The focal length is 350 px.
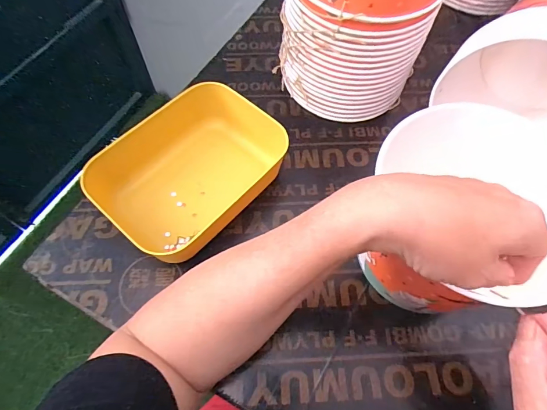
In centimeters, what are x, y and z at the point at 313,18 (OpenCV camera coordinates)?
(4.1, -19.1, 36.2)

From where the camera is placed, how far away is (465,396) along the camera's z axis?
12.55 inches

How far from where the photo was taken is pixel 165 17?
4.815 ft

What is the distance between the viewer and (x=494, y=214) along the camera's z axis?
187 millimetres

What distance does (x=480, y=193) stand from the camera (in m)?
0.197

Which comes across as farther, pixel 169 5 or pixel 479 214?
pixel 169 5

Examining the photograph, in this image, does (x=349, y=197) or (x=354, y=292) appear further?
(x=354, y=292)

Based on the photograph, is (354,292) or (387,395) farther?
(354,292)

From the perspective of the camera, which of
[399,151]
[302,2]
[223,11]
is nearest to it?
[399,151]

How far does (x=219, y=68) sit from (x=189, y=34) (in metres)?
1.296

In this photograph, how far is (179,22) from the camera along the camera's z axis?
1531 millimetres

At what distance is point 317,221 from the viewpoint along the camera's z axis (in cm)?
20.9

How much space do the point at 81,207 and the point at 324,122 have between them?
0.315 m

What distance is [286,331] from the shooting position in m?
0.343

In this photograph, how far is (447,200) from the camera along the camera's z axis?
7.47 inches

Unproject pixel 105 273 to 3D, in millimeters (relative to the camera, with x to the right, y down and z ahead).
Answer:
(-171, 70, 361)

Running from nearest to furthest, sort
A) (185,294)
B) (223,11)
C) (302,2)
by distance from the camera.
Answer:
(185,294), (302,2), (223,11)

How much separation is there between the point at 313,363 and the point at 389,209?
8.11 inches

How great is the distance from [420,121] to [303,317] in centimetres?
21.1

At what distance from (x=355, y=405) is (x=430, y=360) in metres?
0.083

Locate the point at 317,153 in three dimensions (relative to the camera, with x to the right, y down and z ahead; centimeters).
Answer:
(5.5, -6.4, 43.8)

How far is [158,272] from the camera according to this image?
369 mm

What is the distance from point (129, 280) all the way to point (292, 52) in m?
0.314
